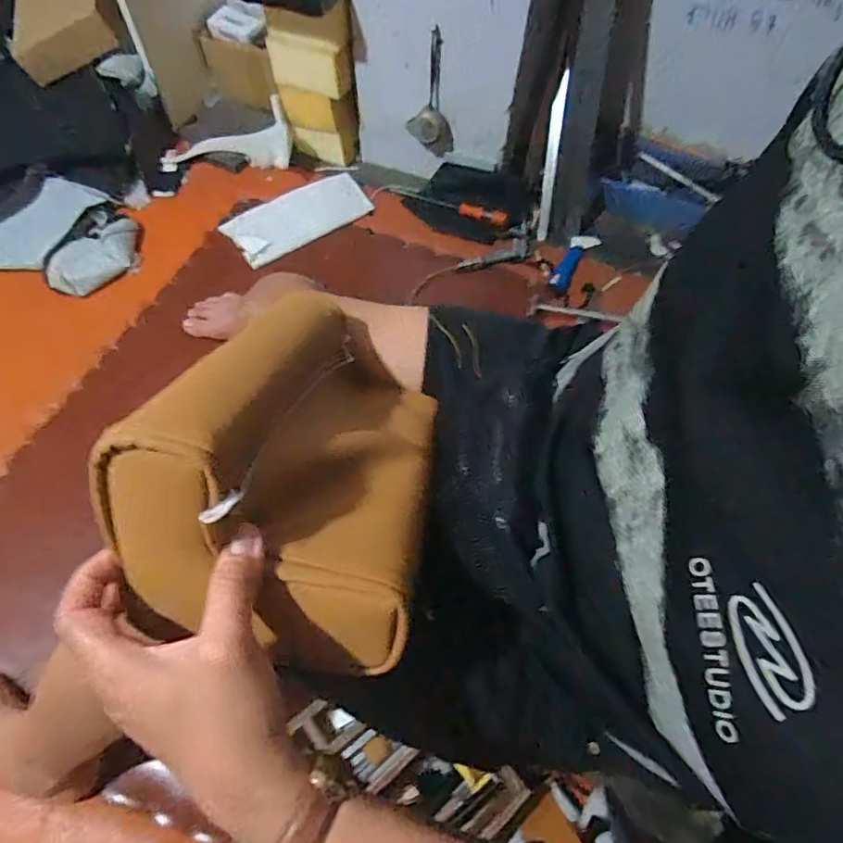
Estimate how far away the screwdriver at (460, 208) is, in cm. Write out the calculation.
Opposite edges: (389, 189), (509, 218)
Real size across the view ≈ 26.3 cm
Size in pixels = √((509 − 389)² + (218 − 189)²) = 123 px
Focal length ≈ 540 px
Depth = focal length × real size / size in pixels = 540 × 26.3 / 123 = 115.5 cm
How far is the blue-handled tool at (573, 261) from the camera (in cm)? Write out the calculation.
Opposite edges: (590, 235), (551, 288)
Real size across the view ≈ 13.3 cm
Size in pixels = √((590 − 551)² + (288 − 235)²) = 66 px
Depth = focal length × real size / size in pixels = 540 × 13.3 / 66 = 108.8 cm
